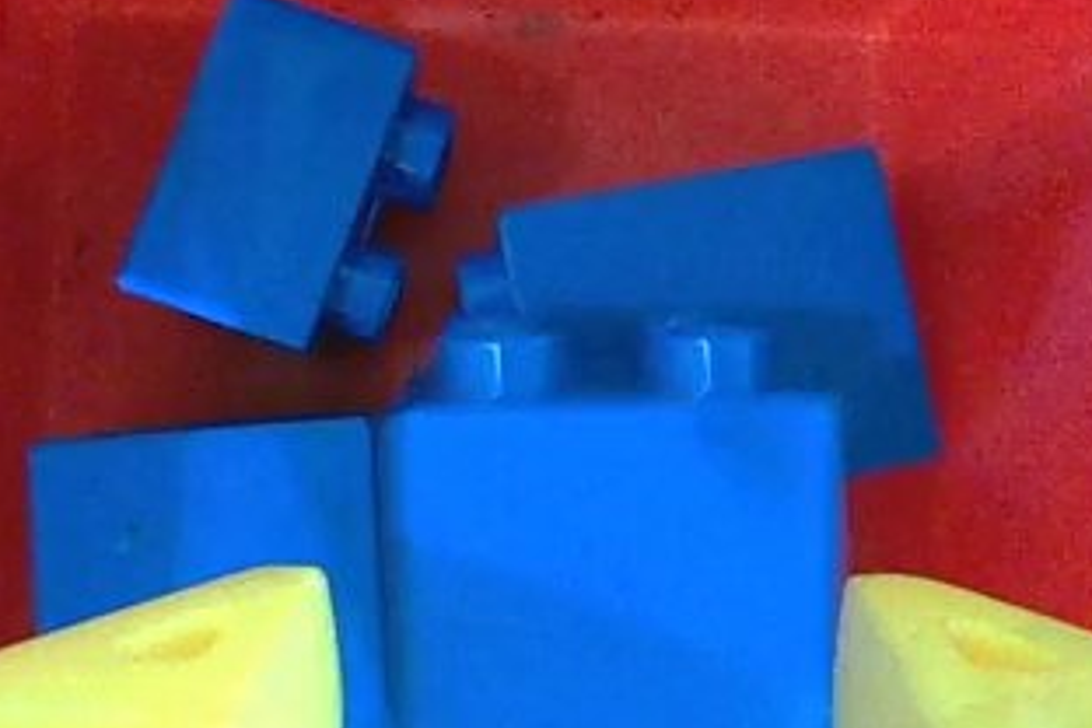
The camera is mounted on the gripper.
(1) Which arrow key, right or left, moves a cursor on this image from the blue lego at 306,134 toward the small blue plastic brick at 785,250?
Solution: right
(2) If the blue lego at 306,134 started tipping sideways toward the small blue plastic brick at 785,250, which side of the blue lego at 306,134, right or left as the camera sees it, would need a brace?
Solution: right
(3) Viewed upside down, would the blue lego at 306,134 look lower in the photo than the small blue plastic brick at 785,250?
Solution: yes
